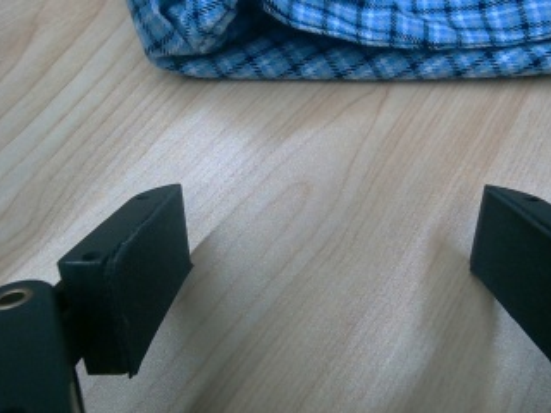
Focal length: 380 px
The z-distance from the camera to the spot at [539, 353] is 8.8 centimetres.
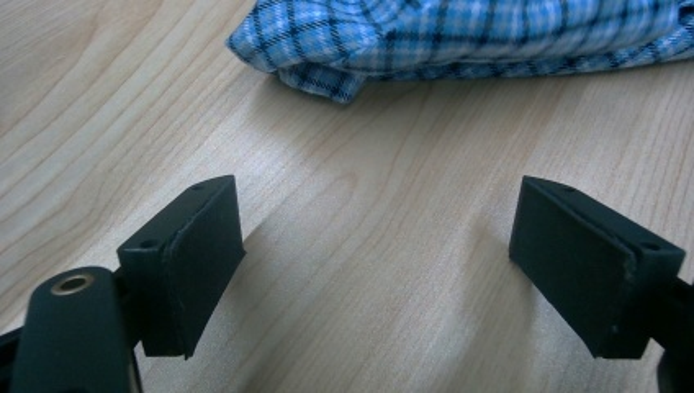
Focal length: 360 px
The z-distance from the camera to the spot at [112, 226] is 10.6 centimetres.
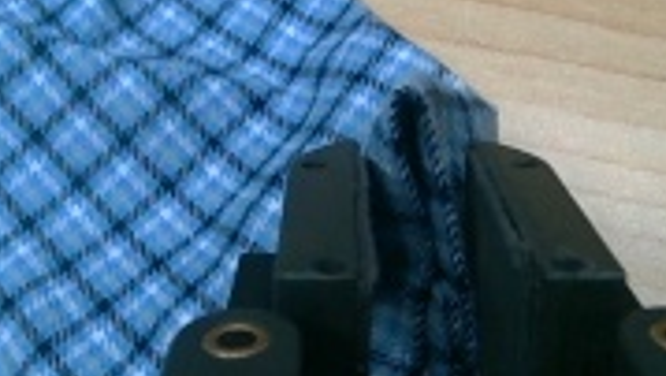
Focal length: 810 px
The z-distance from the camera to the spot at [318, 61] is 14.7 centimetres.
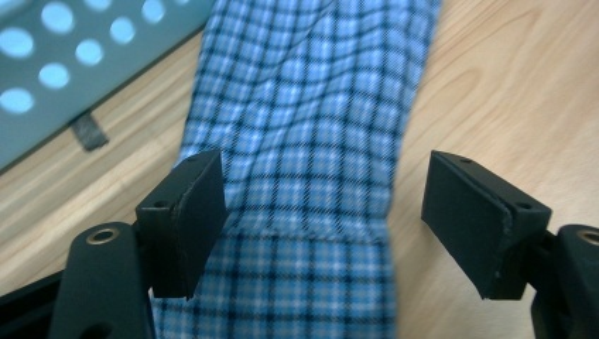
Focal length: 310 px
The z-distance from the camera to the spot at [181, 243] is 6.7 centimetres.
